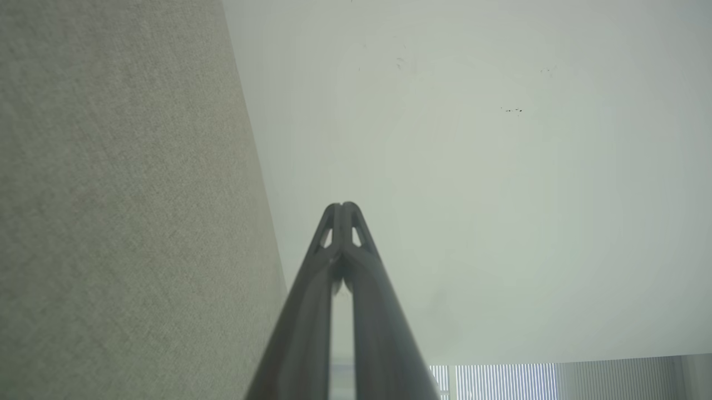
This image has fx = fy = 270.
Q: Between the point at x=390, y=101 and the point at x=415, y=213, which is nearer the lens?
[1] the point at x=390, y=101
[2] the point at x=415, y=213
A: [1] the point at x=390, y=101
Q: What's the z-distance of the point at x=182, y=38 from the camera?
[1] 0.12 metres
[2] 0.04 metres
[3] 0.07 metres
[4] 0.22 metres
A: [4] 0.22 metres
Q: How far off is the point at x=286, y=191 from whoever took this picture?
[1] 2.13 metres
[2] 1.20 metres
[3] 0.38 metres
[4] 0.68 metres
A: [4] 0.68 metres
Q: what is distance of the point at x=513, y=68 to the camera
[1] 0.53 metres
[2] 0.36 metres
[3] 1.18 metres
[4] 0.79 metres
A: [1] 0.53 metres
